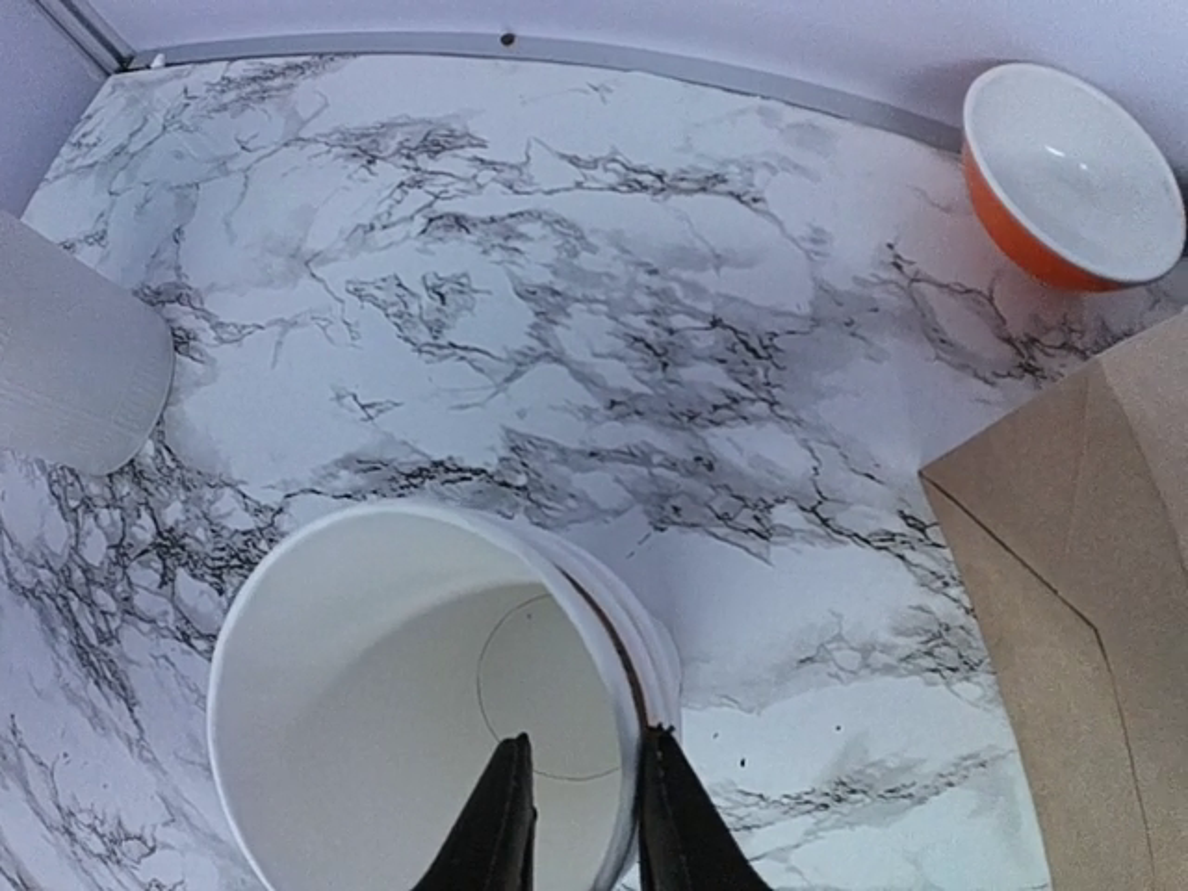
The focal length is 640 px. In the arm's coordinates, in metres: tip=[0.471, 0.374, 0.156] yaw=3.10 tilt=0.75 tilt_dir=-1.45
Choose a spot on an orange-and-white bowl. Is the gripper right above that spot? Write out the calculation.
Orange-and-white bowl: at (1073, 193)
Going straight down, the gripper lands at: (638, 683)
Error right in the picture: about 0.223 m
Error up in the picture: about 0.198 m
Picture right, in the arm's axes = (cos(yaw), sin(yaw)) = (cos(3.10), sin(3.10)) = (-0.999, 0.042)
Picture up, in the arm's axes = (-sin(yaw), cos(yaw)) = (-0.042, -0.999)
Move = error right * picture right + error up * picture up = 0.223 * (-0.999, 0.042) + 0.198 * (-0.042, -0.999) = (-0.231, -0.188) m
New position = tip + move = (0.471, 0.374) + (-0.231, -0.188) = (0.240, 0.186) m
Distance to move = sqrt((-0.231)^2 + (-0.188)^2) = 0.298 m
Lined up (within 0.02 m)? 0.298 >= 0.02, so no
